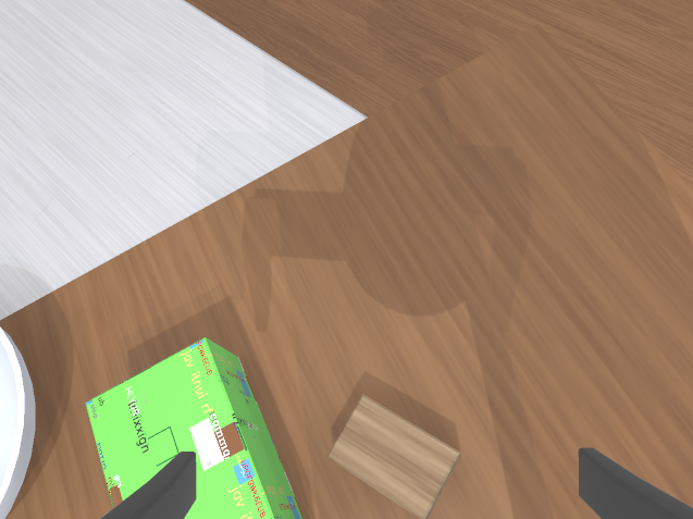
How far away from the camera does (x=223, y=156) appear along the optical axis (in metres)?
0.300

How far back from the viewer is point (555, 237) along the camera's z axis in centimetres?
24.5

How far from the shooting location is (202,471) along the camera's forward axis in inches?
7.95

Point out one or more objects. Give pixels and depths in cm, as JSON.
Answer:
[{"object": "block", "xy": [394, 457], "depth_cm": 21.0}, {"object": "box", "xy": [200, 420], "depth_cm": 20.9}]

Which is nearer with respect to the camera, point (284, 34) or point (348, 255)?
point (348, 255)

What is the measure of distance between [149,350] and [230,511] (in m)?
0.096

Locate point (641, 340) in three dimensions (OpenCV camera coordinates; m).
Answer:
(0.113, 0.031, 0.223)

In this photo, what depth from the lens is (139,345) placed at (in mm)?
266

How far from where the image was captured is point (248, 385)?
245 millimetres

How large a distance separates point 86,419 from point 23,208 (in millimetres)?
128

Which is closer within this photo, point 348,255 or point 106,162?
point 348,255

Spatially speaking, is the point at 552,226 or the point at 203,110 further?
the point at 203,110

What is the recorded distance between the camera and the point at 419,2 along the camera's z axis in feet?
3.698

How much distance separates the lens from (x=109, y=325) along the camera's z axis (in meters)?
0.274

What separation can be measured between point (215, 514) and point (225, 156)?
17.4cm

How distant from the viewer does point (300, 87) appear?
30.6 cm

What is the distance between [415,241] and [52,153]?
21.2 centimetres

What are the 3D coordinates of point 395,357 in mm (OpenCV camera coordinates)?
(20, 40, 240)
